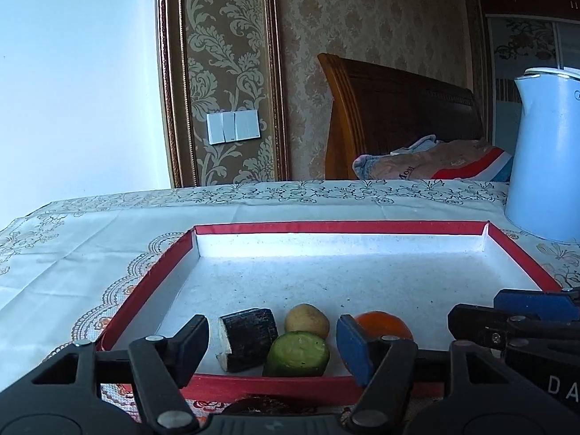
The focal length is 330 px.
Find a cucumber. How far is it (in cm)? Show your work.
Position in the image: (297, 354)
Edge pixels: (268, 354), (329, 354)
Span in the image = 329 - 268 = 61 px
Real span: about 3.3 cm
Depth = focal length * real span / span in the image = 330 * 3.3 / 61 = 17.9 cm
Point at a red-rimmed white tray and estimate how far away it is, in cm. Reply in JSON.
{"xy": [410, 269], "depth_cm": 28.9}
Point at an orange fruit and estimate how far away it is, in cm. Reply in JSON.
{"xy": [378, 323], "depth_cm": 17.5}
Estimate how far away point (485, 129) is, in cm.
251.8
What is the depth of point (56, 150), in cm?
70.4
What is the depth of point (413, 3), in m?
1.45
